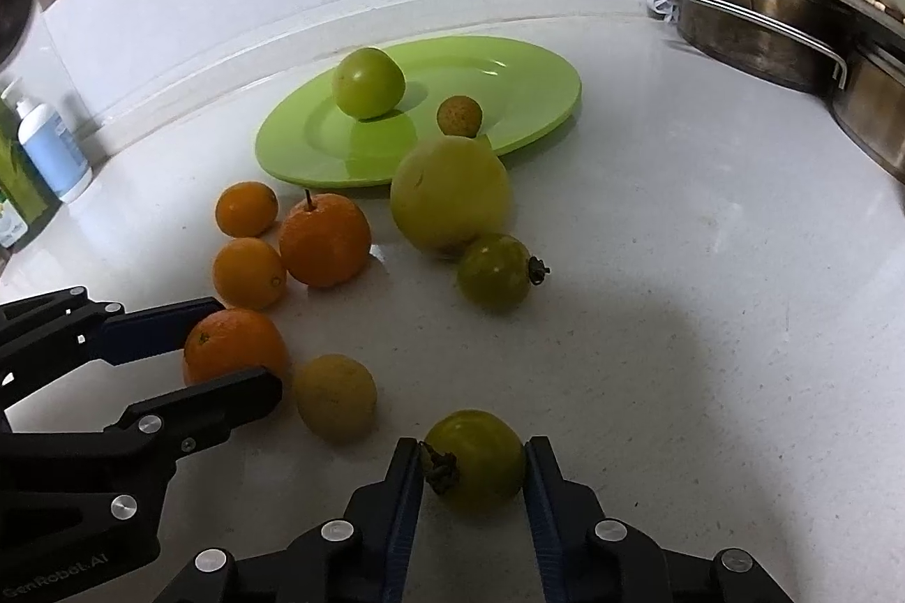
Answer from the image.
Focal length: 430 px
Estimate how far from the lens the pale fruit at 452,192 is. Its depth is about 5.9 inches.
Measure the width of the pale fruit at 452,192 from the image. Probably around 1.8 inches.
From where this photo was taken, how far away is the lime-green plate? I'd estimate 9.7 inches.
